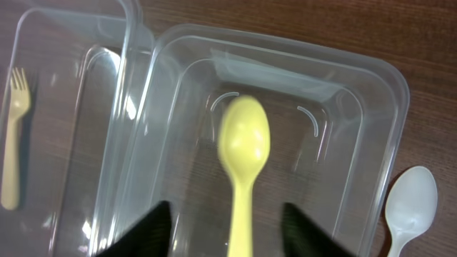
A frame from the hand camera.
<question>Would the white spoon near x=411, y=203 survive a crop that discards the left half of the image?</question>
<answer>Yes</answer>
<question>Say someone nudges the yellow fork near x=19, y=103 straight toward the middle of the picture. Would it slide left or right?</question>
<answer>Right</answer>
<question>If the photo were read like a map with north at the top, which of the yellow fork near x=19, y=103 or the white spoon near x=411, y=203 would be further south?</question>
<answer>The white spoon</answer>
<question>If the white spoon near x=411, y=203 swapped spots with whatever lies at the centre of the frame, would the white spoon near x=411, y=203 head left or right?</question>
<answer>Left</answer>
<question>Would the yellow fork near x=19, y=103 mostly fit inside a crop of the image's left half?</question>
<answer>Yes</answer>
